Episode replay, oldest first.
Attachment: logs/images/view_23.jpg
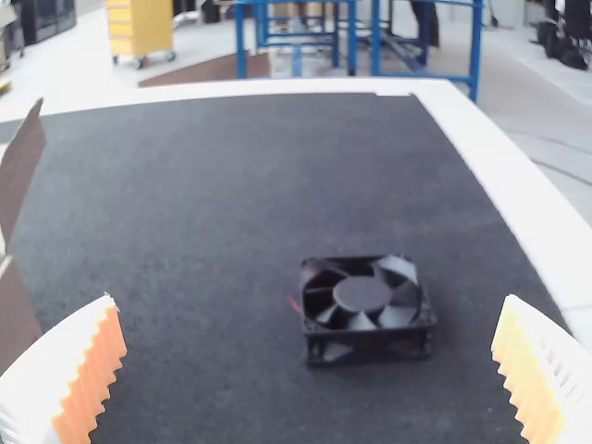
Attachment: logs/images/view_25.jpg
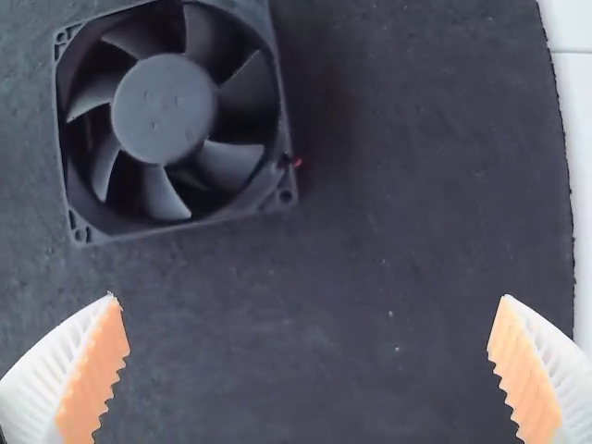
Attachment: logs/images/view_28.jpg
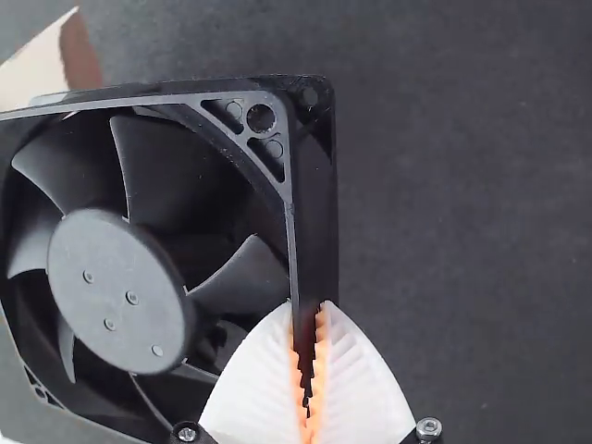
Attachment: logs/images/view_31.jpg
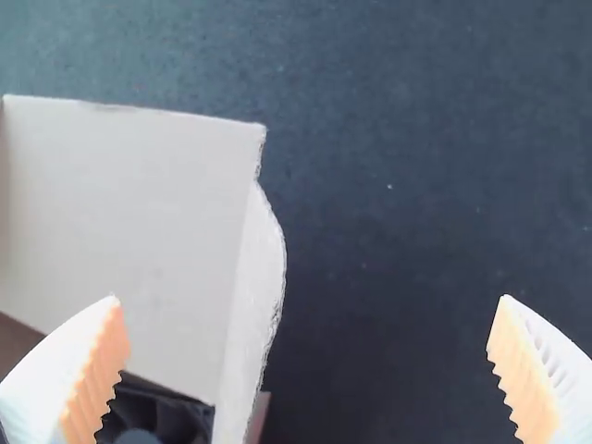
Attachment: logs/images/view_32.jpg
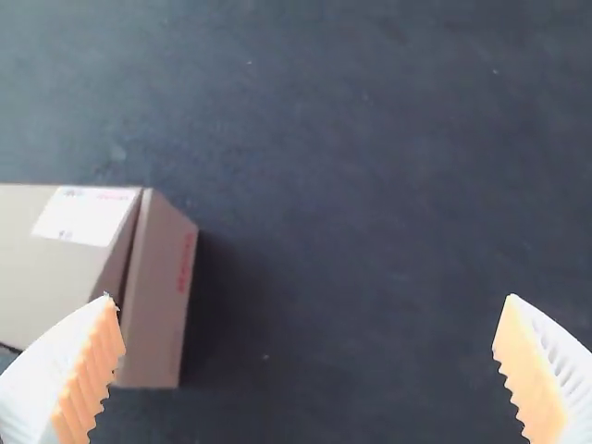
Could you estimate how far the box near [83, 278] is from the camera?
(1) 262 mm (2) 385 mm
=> 1
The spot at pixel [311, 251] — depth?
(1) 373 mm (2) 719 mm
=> 1
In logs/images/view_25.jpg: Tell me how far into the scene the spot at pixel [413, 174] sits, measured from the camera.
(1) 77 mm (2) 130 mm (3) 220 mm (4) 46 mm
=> 3
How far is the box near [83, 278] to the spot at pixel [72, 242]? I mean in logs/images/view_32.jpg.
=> 28 mm
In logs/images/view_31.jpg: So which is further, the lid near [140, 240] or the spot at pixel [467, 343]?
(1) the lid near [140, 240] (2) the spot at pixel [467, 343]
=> 2
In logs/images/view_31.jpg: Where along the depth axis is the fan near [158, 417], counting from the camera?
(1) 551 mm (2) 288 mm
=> 2
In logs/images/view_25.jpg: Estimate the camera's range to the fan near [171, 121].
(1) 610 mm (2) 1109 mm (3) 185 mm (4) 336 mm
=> 3
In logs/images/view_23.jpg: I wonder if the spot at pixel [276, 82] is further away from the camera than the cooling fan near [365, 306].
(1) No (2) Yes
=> 2
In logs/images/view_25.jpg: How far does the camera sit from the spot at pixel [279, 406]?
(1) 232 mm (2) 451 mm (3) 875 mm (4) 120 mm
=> 1
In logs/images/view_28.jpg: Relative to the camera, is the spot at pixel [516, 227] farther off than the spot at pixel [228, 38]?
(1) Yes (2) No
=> 2
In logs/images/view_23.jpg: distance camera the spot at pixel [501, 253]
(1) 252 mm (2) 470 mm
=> 2
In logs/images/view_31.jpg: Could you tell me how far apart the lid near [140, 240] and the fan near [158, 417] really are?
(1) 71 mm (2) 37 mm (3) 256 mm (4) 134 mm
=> 4
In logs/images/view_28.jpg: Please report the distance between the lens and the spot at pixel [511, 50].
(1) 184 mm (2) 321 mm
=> 2
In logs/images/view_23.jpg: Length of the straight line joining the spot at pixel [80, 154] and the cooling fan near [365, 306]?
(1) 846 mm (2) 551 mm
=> 2
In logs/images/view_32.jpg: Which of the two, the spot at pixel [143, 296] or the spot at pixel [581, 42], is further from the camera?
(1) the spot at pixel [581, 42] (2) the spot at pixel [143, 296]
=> 1
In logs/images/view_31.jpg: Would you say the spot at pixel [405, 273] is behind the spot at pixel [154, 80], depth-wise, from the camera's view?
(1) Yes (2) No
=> 2
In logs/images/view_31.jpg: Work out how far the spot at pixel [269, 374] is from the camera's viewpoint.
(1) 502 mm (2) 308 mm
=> 2
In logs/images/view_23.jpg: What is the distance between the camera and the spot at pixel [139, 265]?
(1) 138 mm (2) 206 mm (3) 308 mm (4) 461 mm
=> 4
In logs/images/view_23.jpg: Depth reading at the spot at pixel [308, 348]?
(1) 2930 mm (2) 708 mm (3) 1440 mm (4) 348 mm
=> 4
